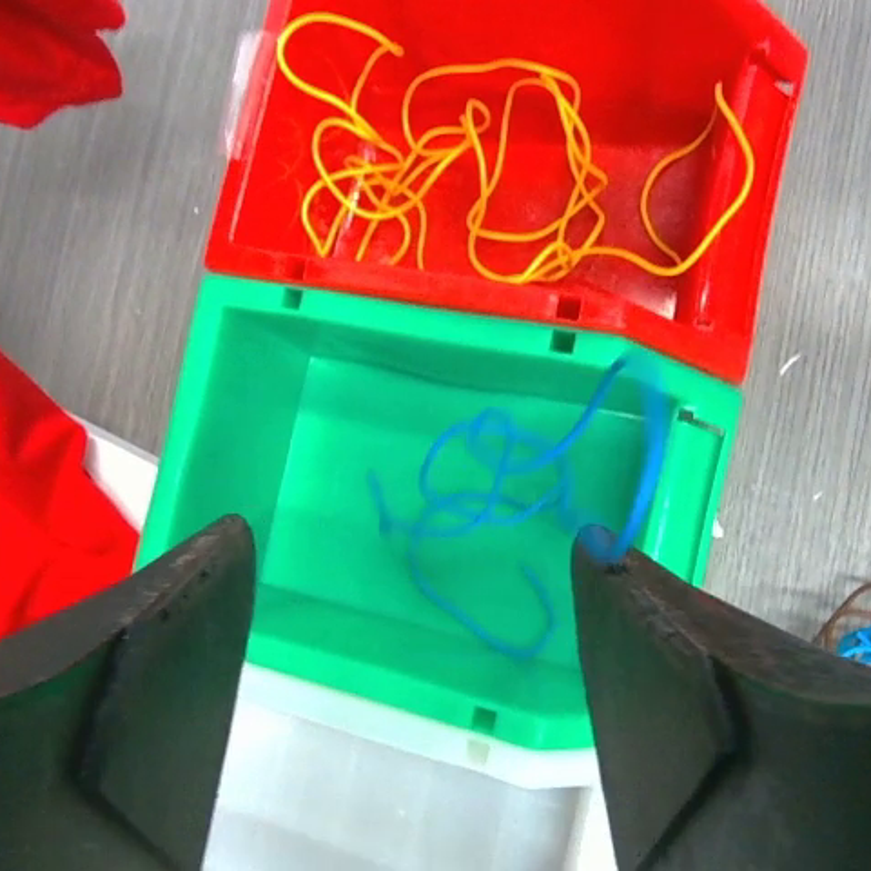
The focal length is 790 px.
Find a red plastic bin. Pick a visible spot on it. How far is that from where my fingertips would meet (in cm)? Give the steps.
Where the fingertips would meet: pixel (409, 535), depth ~ 14.9 cm
Red plastic bin: pixel (650, 53), depth ~ 26.8 cm
Ahead = object depth - fingertip depth = 26.8 - 14.9 = 11.9 cm
Right of the fingertips ~ 8.1 cm
Down from the fingertips ~ -15.1 cm
Straight-line distance = sqrt(ahead**2 + right**2 + down**2) = sqrt(11.9**2 + 8.1**2 + (-15.1)**2) = 20.9 cm
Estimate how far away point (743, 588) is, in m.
0.28
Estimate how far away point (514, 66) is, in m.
0.29
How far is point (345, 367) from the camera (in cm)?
32.7
